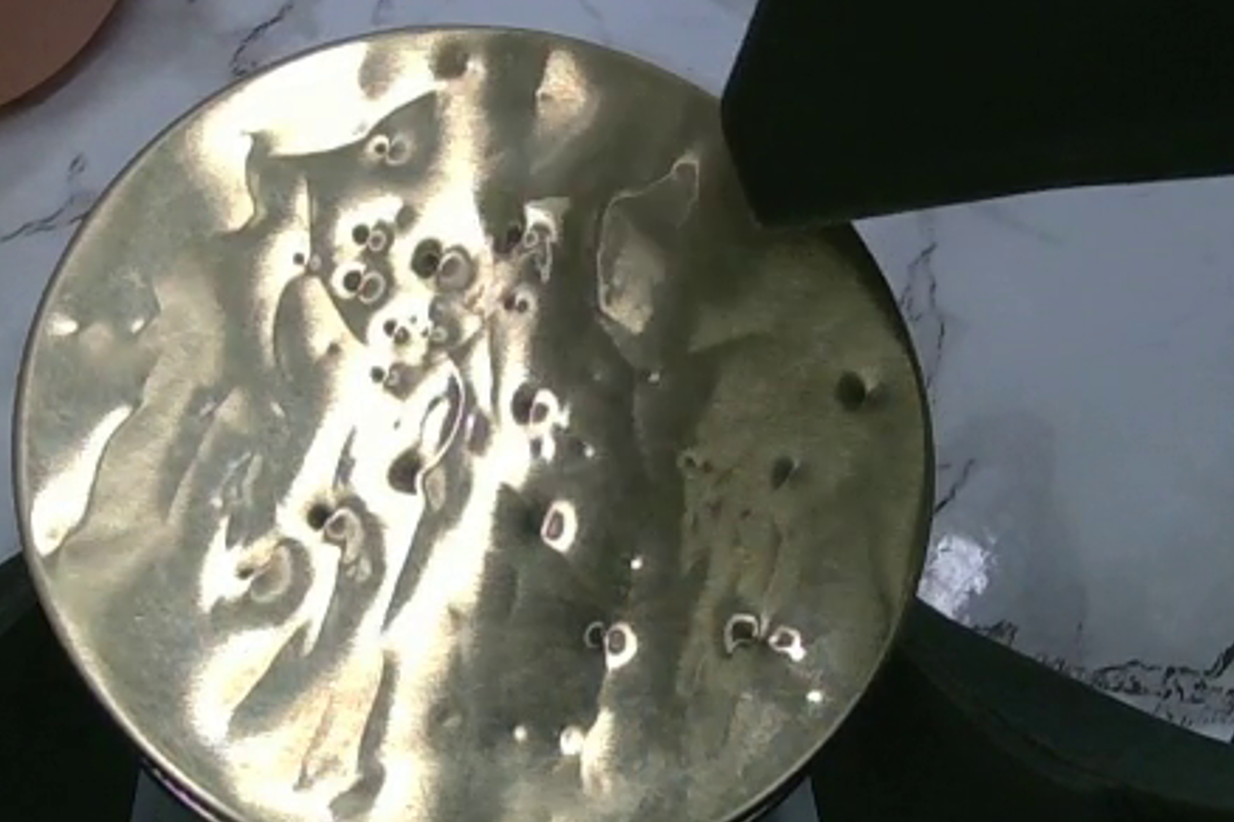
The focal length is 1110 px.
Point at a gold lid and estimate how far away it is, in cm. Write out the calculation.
Location: (474, 482)
Edges: (144, 151), (790, 783)
Apparent size = √((790 - 144)² + (783 - 151)²) = 904 px
Actual size ≈ 8.1 cm
Depth = focal length · actual size / apparent size = 1110 · 8.1 / 904 = 9.9 cm
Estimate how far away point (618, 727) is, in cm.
8.8
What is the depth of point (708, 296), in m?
0.104
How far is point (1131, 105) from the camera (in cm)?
7.1
